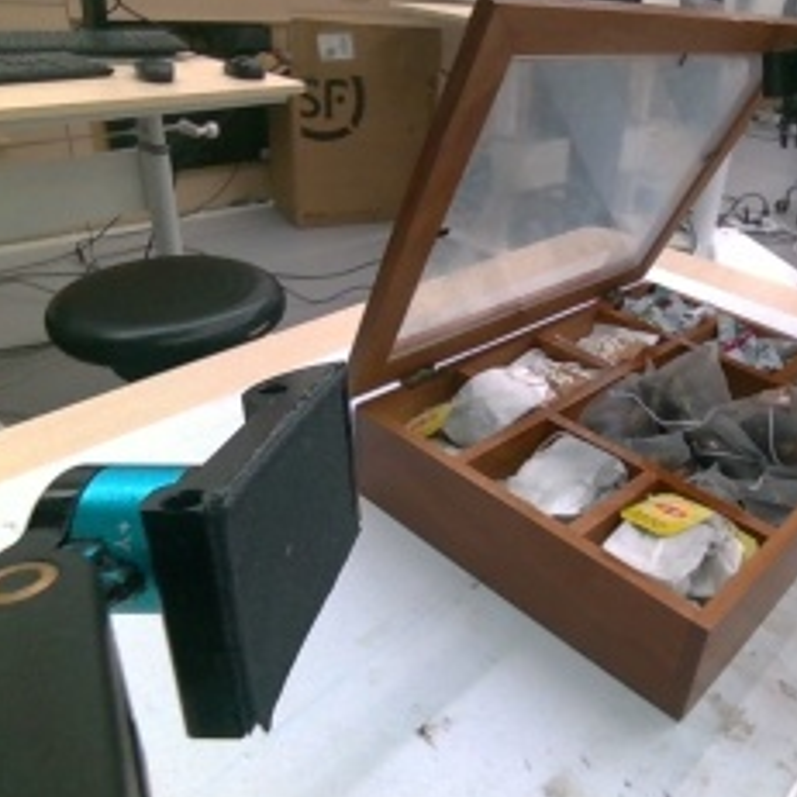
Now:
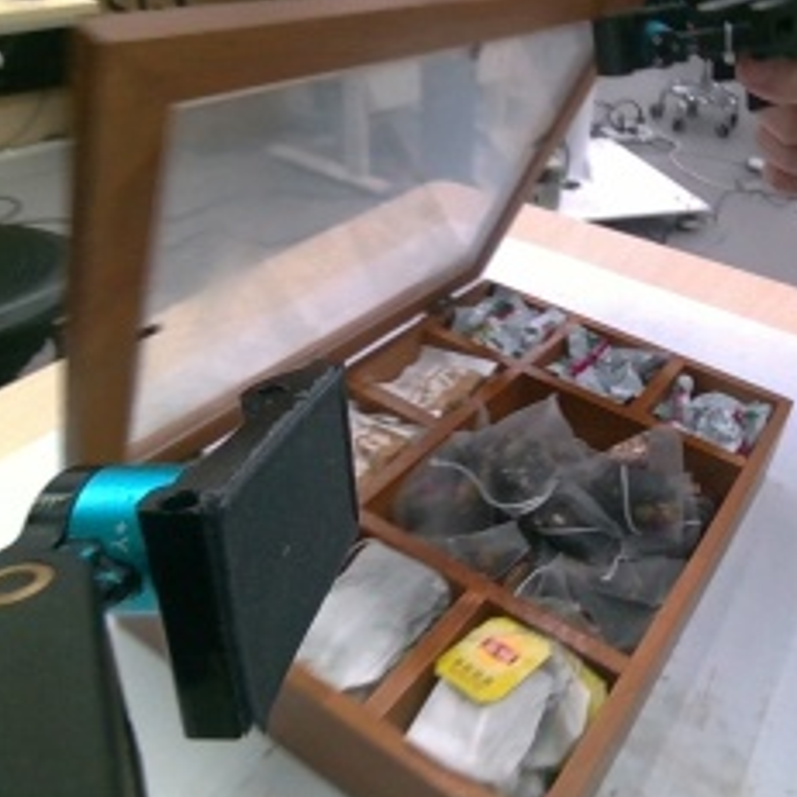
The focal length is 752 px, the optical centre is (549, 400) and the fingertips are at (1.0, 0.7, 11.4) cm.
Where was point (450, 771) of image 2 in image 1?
[636, 571]
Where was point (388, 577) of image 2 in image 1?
[582, 455]
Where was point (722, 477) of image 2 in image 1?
out of view
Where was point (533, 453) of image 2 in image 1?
[694, 391]
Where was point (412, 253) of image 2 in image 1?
[590, 259]
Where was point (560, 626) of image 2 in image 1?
[718, 503]
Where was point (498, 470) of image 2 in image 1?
[666, 398]
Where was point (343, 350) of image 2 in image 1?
[538, 313]
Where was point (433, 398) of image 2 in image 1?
[608, 353]
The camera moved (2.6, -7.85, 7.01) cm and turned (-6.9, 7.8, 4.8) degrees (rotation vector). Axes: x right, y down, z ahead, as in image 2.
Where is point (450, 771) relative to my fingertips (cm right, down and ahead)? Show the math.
Match in image 1: (636, 571)
Lens distortion: small
With the camera's turn undone = (636, 571) rotated by (6.9, -7.8, -4.8) degrees = (542, 474)
Parallax in y = 474 - 771 = -297 px
Pixels from centre = 474 - 400 = 74 px
Depth = (focal length * move down - pixels from centre * move ahead) / parallax = (752 * (-7.85) - 74 * 7.01) / (-297) = (-5903.2 - 518.74) / (-297) = -6421.94 / (-297) = 21.6 cm
Right of the camera = (x - centre x) * depth / focal length = (450 - 549) * 21.6 / 752 = -2.8 cm
Down from the camera = (y - centre y) * depth / focal length = (771 - 400) * 21.6 / 752 = 10.7 cm
From the fingertips = (right, down, depth) - fingertips = (-2.8, 10.7, 21.6) - (1.0, 0.7, 11.4) = (-3.8, 10.0, 10.2) cm
Between the fingers? no
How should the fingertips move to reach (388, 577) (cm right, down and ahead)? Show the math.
Match in image 1: (582, 455)
Lens distortion: small
With the camera's turn undone = (582, 455) rotated by (6.9, -7.8, -4.8) degrees = (480, 366)
Parallax in y = 366 - 577 = -211 px
Pixels from centre = 366 - 400 = -34 px
Depth = (focal length * move down - pixels from centre * move ahead) / parallax = (752 * (-7.85) - (-34) * 7.01) / (-211) = (-5903.2 - (-238.34)) / (-211) = -5664.86 / (-211) = 26.8 cm
Right of the camera = (x - centre x) * depth / focal length = (388 - 549) * 26.8 / 752 = -5.7 cm
Down from the camera = (y - centre y) * depth / focal length = (577 - 400) * 26.8 / 752 = 6.3 cm
From the fingertips = (right, down, depth) - fingertips = (-5.7, 6.3, 26.8) - (1.0, 0.7, 11.4) = (-6.7, 5.6, 15.4) cm
Between the fingers? no
